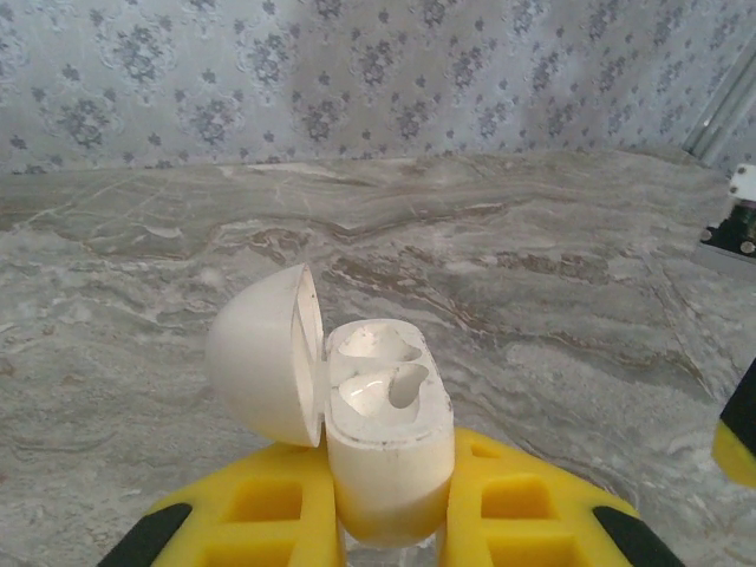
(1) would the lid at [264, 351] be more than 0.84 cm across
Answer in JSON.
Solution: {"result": true}
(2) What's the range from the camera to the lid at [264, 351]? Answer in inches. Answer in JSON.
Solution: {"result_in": 2.6}
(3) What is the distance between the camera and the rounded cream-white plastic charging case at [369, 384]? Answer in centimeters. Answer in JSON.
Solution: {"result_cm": 7.4}
